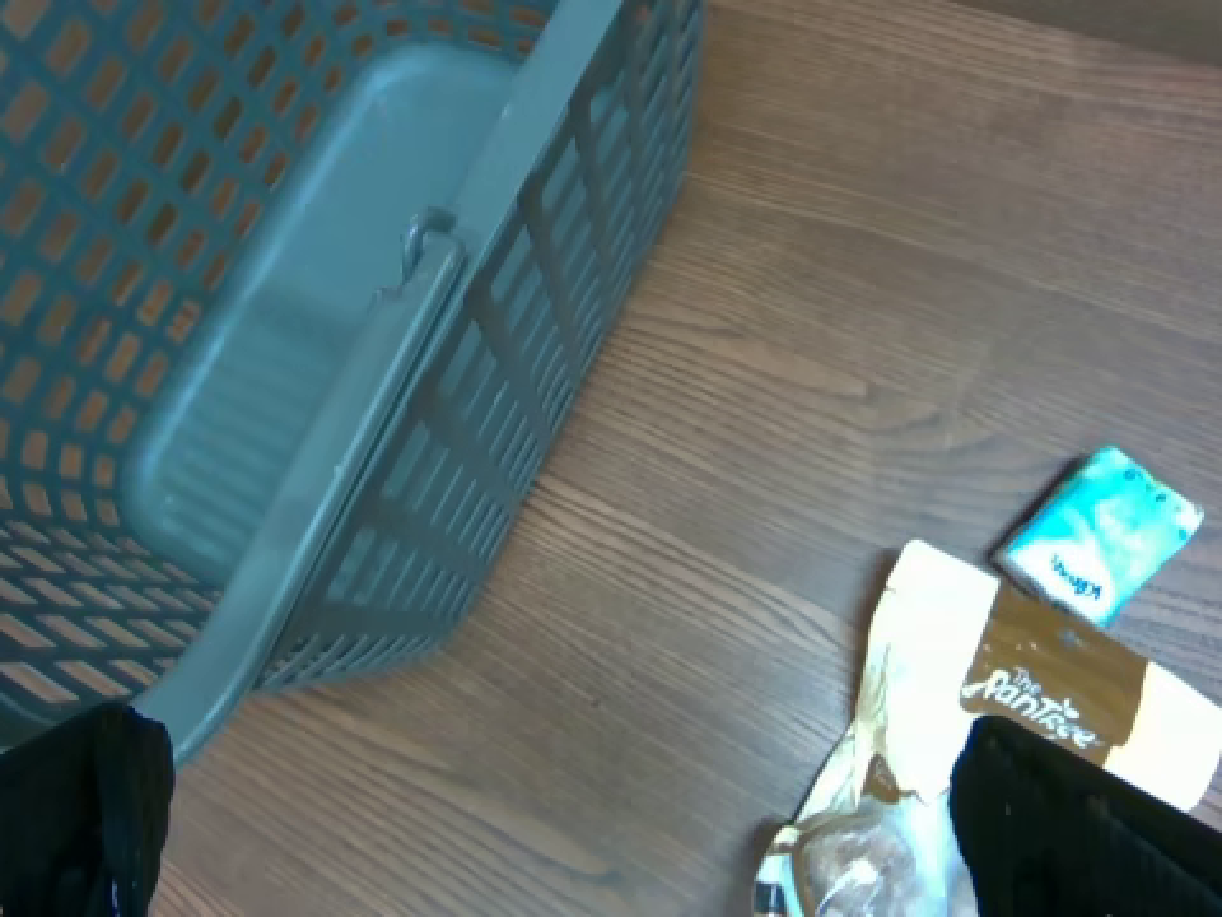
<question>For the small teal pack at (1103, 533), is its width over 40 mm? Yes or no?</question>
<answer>Yes</answer>
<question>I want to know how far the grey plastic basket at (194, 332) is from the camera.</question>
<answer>Around 494 mm</answer>
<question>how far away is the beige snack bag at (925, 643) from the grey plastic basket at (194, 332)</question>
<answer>Around 431 mm</answer>
